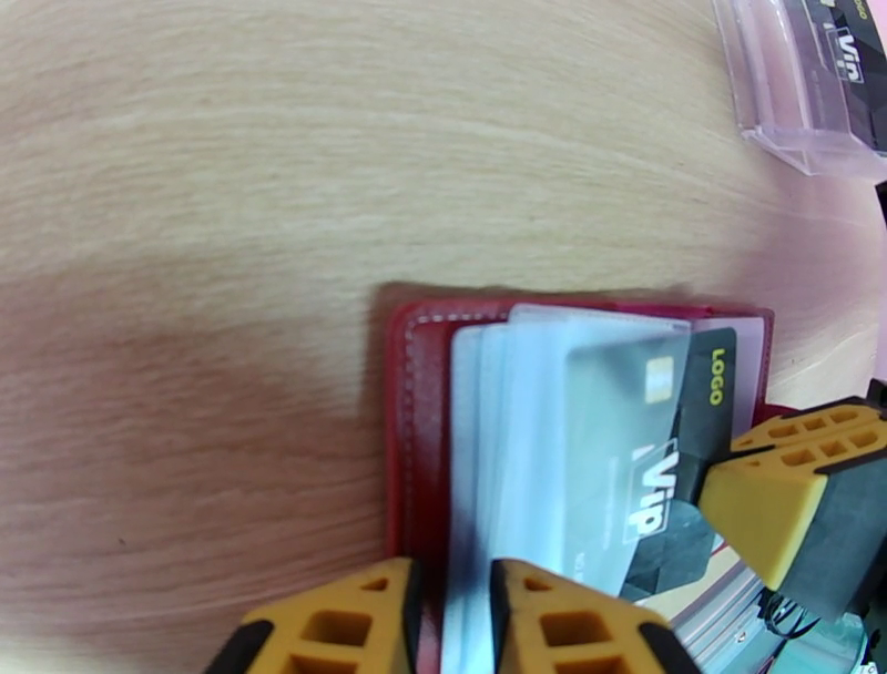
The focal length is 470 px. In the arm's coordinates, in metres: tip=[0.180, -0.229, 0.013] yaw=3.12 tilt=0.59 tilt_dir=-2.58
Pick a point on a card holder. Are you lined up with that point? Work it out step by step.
Card holder: pixel (422, 328)
Spot straight below the gripper: (452, 571)
Error right in the image ≈ -0.005 m
Error up in the image ≈ 0.052 m
Image right, in the arm's axes = (cos(yaw), sin(yaw)) = (cos(3.12), sin(3.12)) = (-1.000, 0.022)
Image up, in the arm's axes = (-sin(yaw), cos(yaw)) = (-0.022, -1.000)
Move = error right × image right + error up × image up = -0.005 × (-1.000, 0.022) + 0.052 × (-0.022, -1.000) = (0.004, -0.052) m
Target = tip + move = (0.180, -0.229) + (0.004, -0.052) = (0.184, -0.281) m
Distance to move = √(0.004² + (-0.052)²) = 0.052 m
Lined up (within 0.02 m)? 0.052 ≥ 0.02, so no
